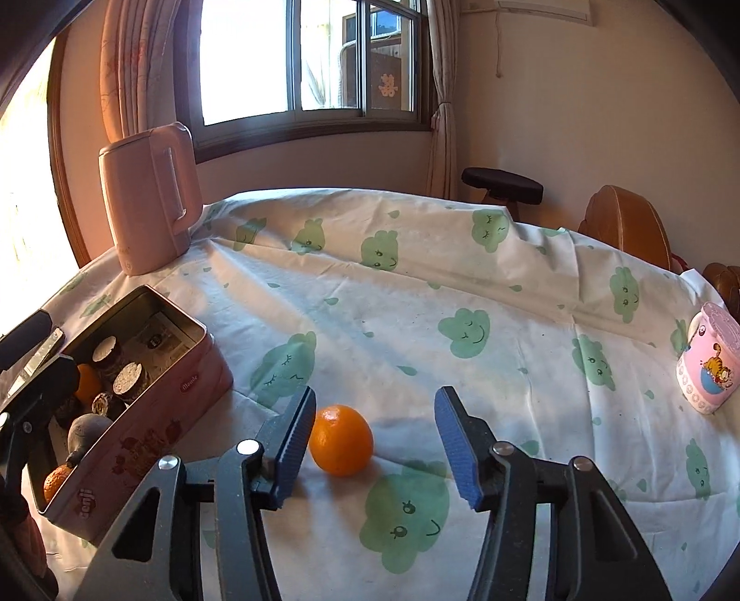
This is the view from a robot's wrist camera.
The loose orange near [341, 439] is at a depth of 13.1cm.
Seen from the camera, the cloud-printed tablecloth near [463, 286] lies at a depth of 27.3cm.
The range from the camera to pixel [447, 171] is 196.5cm.
Between the rectangular pink metal tin near [153, 412] and pixel [247, 158], the one closer to the camera is the rectangular pink metal tin near [153, 412].
